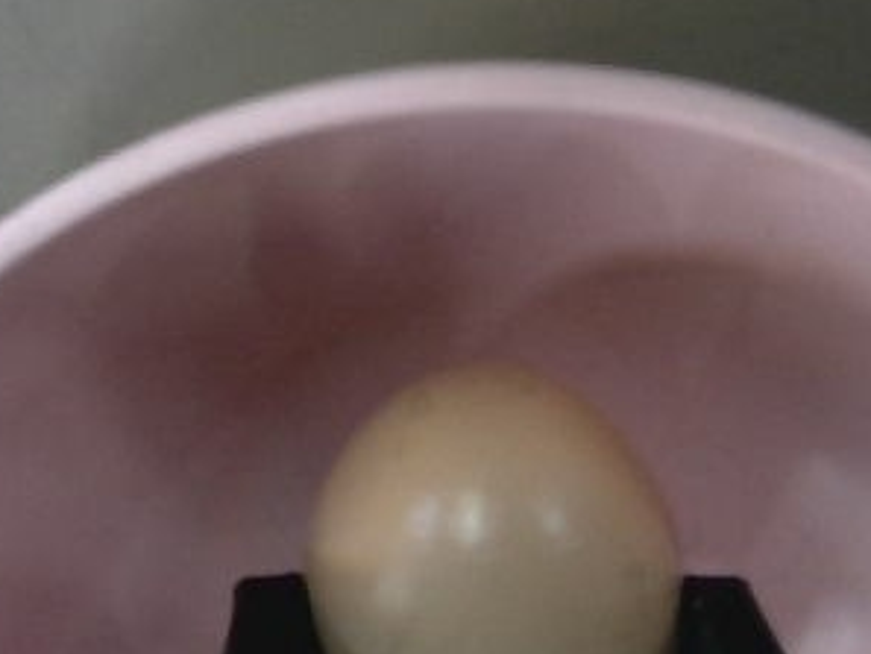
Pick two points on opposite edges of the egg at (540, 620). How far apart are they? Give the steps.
True size: about 3.8 cm
Endpoints: (315, 620), (675, 620)
Apparent size = 675 - 315 = 360 px
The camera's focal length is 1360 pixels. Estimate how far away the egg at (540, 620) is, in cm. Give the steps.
Distance = focal length * true size / apparent size = 1360 * 3.8 / 360 = 14.4 cm
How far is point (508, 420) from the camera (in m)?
0.143
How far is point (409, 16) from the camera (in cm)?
15.5
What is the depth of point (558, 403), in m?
0.146
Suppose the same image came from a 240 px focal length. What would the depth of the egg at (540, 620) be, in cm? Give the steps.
Distance = focal length * true size / apparent size = 240 * 3.8 / 360 = 2.5 cm
